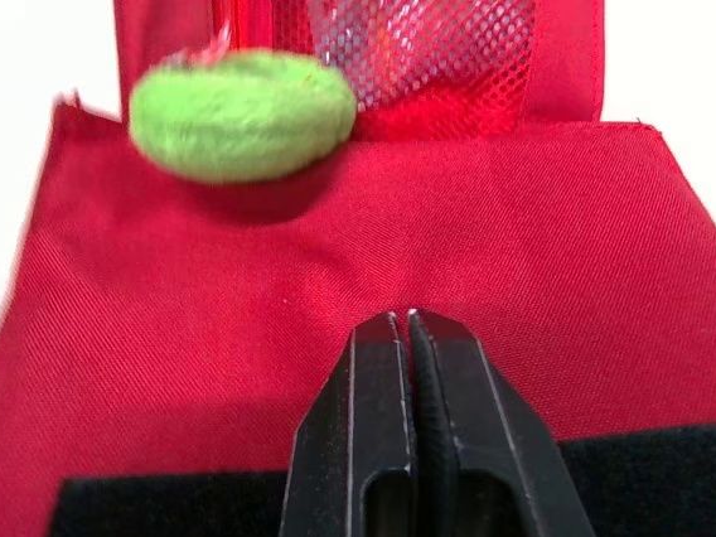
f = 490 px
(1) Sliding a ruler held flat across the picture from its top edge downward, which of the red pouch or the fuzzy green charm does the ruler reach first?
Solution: the fuzzy green charm
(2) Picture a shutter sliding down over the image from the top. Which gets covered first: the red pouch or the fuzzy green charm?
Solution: the fuzzy green charm
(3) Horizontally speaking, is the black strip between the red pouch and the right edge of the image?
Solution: yes
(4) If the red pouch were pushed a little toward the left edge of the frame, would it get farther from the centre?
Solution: yes
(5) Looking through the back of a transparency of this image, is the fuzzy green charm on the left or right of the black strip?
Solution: right
